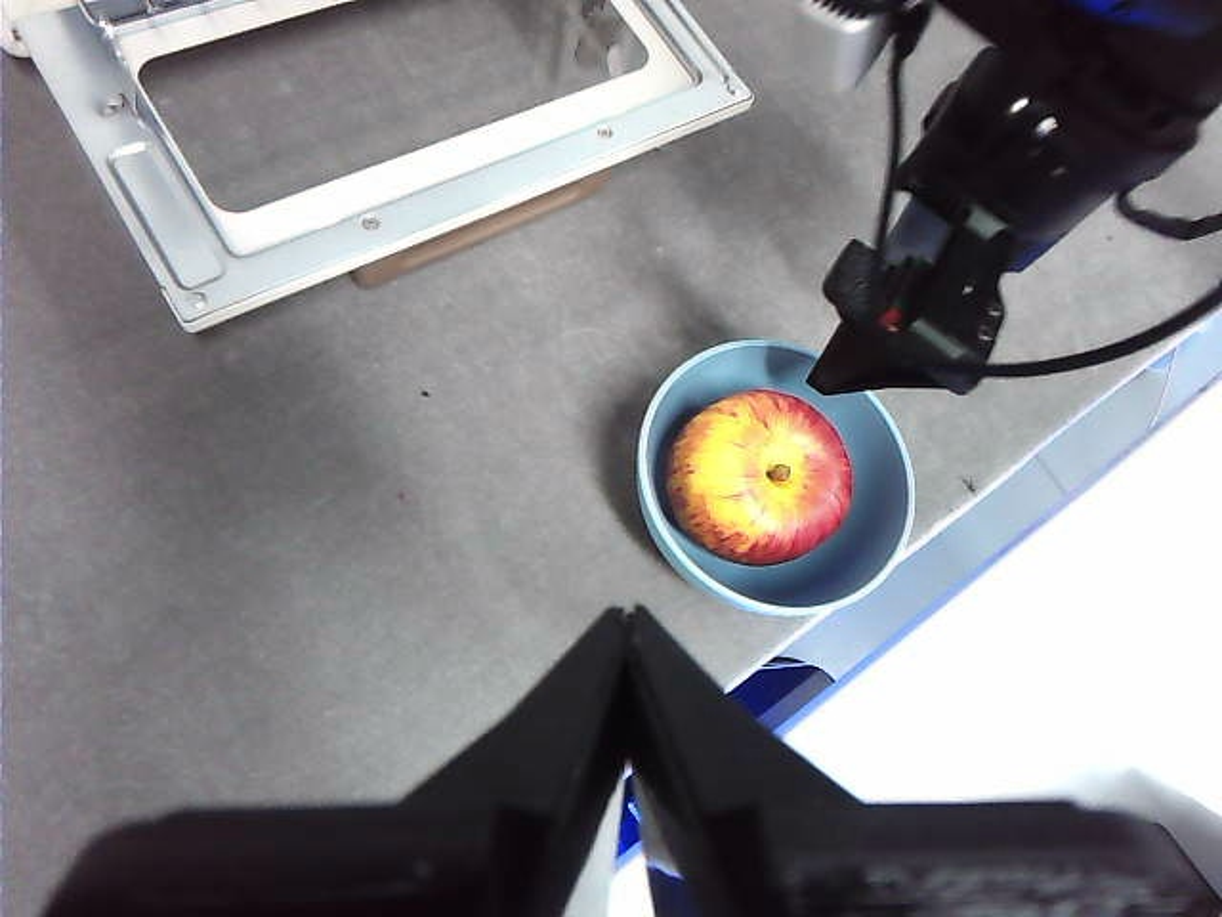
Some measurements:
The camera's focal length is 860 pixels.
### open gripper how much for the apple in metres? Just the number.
0.077

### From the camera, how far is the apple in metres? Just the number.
0.348

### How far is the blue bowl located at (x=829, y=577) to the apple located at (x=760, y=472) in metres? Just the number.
0.059

